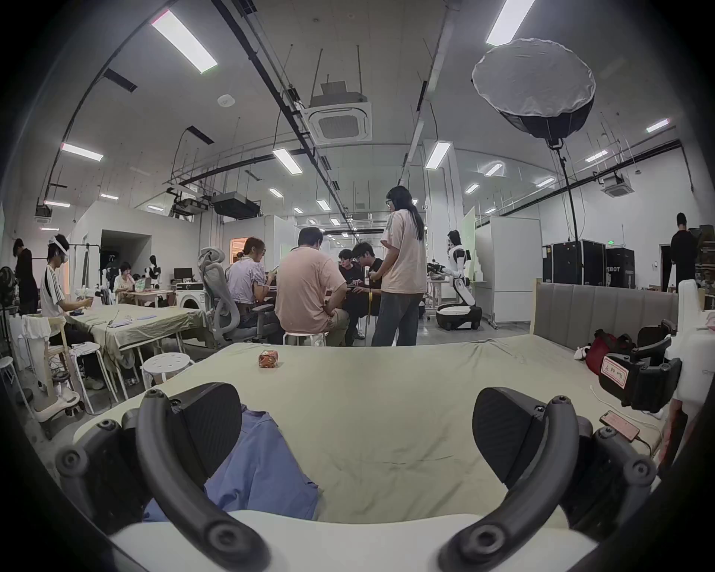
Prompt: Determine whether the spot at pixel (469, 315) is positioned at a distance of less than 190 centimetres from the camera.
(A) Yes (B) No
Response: (B)

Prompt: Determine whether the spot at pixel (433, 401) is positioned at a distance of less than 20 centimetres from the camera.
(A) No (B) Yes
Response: (A)

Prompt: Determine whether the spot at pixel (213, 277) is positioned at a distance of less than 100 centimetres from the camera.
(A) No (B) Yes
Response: (A)

